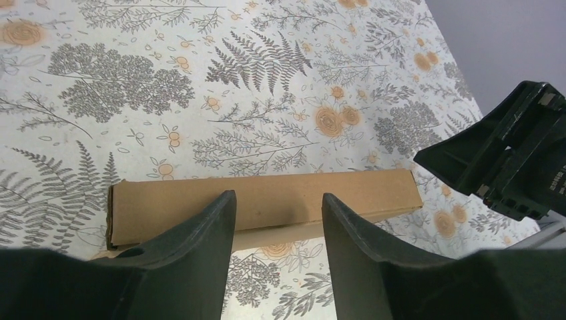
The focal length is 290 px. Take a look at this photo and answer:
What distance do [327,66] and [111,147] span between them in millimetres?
302

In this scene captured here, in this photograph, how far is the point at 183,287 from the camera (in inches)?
2.71

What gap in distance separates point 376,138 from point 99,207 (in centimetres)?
34.2

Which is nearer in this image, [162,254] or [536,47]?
[162,254]

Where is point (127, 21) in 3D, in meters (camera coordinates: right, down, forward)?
(-0.174, -0.157, 0.314)

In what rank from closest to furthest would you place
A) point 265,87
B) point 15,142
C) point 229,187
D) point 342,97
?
1. point 229,187
2. point 15,142
3. point 265,87
4. point 342,97

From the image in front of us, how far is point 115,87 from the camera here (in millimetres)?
283

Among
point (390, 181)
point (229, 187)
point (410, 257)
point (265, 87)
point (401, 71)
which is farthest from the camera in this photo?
point (401, 71)

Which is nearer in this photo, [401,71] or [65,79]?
[65,79]

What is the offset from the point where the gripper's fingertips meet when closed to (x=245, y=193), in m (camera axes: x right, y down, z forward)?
(-0.020, -0.002, 0.012)

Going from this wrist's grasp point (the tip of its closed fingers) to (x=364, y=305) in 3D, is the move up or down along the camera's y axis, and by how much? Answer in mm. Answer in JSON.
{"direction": "down", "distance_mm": 18}

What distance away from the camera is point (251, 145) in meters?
0.323

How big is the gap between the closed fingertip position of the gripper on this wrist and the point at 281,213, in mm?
19

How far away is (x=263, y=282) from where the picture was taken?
0.275 meters

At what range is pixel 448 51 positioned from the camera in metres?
0.587

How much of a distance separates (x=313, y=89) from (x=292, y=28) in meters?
0.104

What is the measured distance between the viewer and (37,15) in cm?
27.7

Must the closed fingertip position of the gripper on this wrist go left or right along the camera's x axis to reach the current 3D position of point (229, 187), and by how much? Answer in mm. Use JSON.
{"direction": "left", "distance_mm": 28}

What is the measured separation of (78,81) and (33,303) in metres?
0.308

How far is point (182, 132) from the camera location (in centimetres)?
29.6

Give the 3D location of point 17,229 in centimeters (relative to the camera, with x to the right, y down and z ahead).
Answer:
(-20.2, 5.0, 21.6)

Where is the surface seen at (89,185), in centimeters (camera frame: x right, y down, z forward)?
(-16.8, 1.9, 24.5)

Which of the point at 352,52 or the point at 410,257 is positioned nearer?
the point at 410,257

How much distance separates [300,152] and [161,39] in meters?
0.205

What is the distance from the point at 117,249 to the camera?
0.130 m

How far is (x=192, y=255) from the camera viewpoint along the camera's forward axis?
76 mm

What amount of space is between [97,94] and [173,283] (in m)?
0.278
